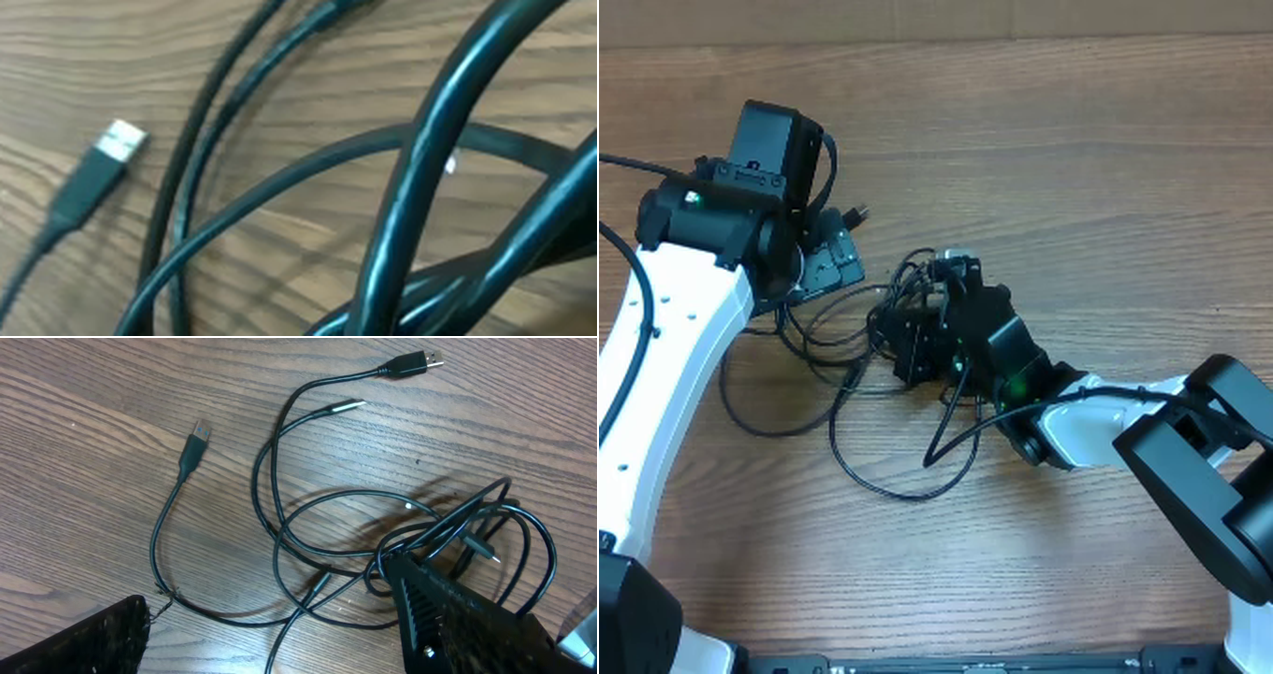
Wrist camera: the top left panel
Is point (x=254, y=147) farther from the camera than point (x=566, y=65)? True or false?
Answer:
true
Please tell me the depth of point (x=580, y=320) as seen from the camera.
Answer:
130 mm
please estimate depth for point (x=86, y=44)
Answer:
330 mm
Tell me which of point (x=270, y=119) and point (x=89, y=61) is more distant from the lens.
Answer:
point (x=89, y=61)
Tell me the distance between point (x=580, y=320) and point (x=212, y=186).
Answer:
123 mm
